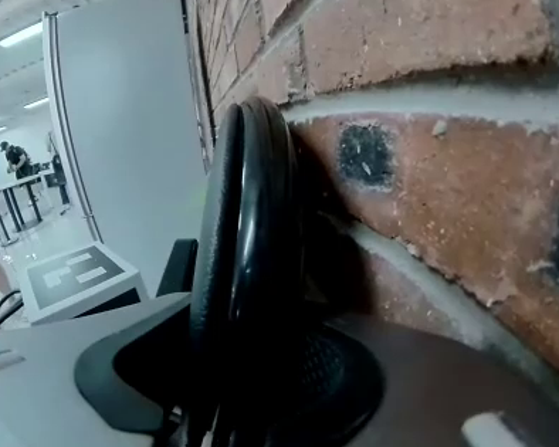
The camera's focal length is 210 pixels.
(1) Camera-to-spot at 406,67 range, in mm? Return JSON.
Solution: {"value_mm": 50}
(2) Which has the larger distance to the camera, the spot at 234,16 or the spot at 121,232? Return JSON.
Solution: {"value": "spot at 121,232"}
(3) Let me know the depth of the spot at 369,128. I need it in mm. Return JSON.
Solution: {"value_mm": 71}
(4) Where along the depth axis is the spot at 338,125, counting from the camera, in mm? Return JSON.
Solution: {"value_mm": 87}
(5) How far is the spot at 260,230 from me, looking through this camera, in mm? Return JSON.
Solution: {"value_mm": 74}
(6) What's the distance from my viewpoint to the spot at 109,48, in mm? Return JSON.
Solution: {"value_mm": 433}
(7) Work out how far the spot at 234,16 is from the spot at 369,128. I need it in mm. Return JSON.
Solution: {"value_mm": 260}
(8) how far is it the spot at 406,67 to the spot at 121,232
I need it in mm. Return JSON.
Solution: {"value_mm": 950}
